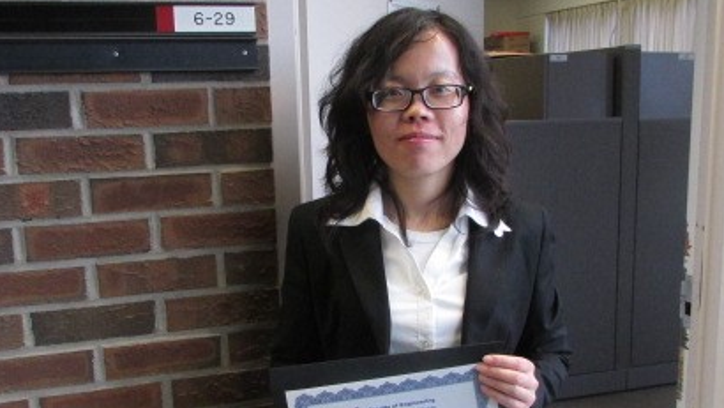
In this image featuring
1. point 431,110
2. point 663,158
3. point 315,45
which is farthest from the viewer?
point 663,158

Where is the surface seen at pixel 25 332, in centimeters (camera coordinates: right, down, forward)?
(-50, 19, 111)

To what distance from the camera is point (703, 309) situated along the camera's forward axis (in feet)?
5.21

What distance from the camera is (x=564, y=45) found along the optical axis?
37.2ft

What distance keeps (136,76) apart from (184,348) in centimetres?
42

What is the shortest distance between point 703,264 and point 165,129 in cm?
113

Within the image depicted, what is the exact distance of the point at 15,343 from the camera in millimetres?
1103

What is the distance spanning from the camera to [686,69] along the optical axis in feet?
13.7

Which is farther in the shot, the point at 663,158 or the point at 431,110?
the point at 663,158

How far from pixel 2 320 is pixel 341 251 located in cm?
51

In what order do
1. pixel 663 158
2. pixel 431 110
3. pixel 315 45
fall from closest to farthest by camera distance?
pixel 431 110
pixel 315 45
pixel 663 158

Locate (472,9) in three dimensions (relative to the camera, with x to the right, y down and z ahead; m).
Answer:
(0.27, -0.47, 1.87)

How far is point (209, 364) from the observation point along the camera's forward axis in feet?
3.94

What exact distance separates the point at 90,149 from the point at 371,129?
41 cm

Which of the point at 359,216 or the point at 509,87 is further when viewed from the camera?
the point at 509,87

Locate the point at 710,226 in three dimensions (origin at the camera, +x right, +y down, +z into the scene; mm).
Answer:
(719, 48, 1556)

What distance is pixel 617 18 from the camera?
33.2 feet

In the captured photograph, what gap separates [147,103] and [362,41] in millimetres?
331

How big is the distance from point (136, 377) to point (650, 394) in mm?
3567

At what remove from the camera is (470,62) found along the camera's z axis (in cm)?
111

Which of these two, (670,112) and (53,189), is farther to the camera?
(670,112)

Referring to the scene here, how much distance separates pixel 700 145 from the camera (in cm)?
158

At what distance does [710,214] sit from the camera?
1557 mm
